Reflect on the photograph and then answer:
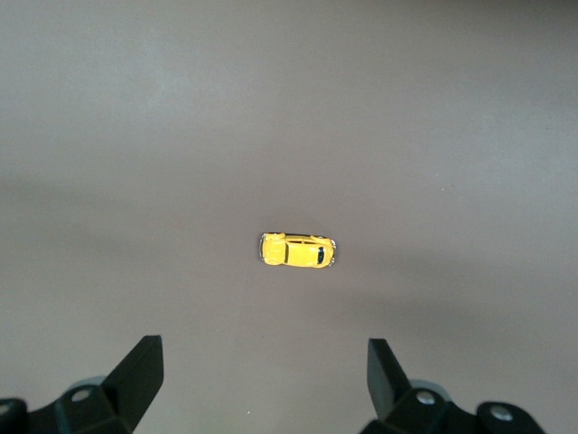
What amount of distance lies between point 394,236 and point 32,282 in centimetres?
57.9

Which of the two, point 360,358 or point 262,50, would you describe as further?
point 360,358

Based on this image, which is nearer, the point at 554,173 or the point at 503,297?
the point at 554,173

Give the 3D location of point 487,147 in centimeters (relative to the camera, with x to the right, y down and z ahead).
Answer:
(28.4, -10.2, 50.3)

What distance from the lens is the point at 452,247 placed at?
20.86 inches

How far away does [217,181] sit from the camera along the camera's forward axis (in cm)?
52.1

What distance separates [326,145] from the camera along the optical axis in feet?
1.668

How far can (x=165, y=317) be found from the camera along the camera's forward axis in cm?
56.2

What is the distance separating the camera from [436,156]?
0.507 m

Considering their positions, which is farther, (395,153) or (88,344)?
(88,344)

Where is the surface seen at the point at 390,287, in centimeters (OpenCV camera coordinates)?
(15.5, 10.8, 54.4)

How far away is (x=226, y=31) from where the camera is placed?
1.587ft

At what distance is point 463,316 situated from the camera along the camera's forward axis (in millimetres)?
549

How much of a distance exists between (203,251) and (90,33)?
34.9 cm

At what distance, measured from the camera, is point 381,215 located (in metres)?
0.525

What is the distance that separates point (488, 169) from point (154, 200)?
49.7 centimetres

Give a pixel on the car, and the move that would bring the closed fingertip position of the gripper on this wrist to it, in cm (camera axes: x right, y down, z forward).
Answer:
[298, 250], offset (2.1, -1.3, 33.7)

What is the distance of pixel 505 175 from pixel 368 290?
0.864ft
